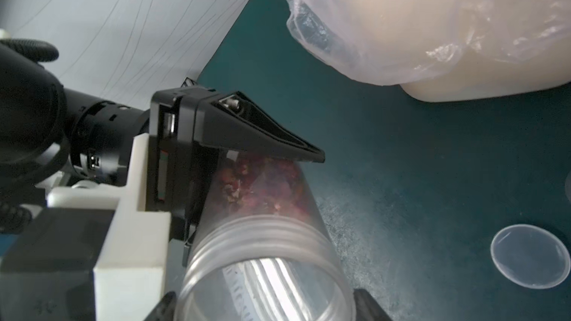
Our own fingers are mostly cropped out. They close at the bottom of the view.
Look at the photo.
**What's the remaining forward stroke to the moldy dried flower tea at pixel (267, 176)?**
55 mm.

**Where does the moldy dried flower tea at pixel (267, 176) sit laterally compared with the fingertips?**
Right by 2 mm.

**Which ways, and how much each, should the gripper shift so its fingertips land on the tall jar at pixel (282, 240)?**
Right by 7 mm / up by 26 mm / forward by 5 mm.

